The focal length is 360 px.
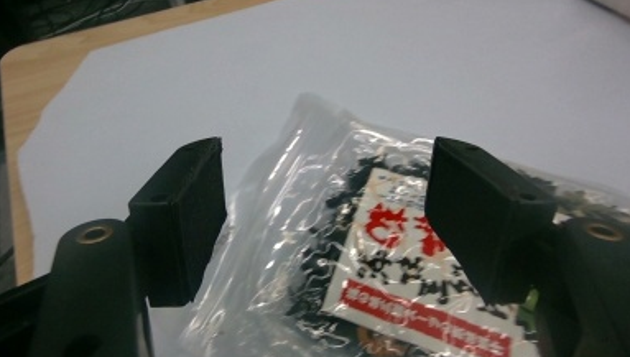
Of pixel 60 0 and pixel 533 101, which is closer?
pixel 533 101

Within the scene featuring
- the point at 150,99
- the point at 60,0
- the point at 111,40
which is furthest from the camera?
the point at 60,0

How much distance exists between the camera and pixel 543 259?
2.95 inches

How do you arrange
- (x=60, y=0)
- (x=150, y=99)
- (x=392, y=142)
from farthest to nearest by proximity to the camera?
(x=60, y=0), (x=150, y=99), (x=392, y=142)

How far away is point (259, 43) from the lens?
13.24 inches

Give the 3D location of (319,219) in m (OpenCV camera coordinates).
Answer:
(0.003, 0.024, 0.208)

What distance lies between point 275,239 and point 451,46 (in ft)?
0.858

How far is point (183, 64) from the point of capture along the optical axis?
1.027 feet

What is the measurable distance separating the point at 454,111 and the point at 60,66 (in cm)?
36.4

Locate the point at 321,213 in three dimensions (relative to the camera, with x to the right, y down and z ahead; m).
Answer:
(0.004, 0.020, 0.211)

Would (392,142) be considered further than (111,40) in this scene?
No

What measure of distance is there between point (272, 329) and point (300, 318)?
14 mm

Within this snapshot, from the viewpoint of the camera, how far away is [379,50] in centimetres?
33.6

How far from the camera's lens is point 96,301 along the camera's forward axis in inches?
2.15

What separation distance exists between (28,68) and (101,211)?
22.0 centimetres

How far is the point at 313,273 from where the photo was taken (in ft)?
0.608

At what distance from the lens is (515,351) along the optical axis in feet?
0.526

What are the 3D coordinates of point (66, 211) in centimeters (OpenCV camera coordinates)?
(-15.7, 2.1, 21.9)

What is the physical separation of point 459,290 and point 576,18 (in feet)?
1.191

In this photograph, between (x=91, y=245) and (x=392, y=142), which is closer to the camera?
(x=91, y=245)

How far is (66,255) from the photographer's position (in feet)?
0.210

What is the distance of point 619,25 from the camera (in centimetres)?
37.2

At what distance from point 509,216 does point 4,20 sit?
5.125 feet
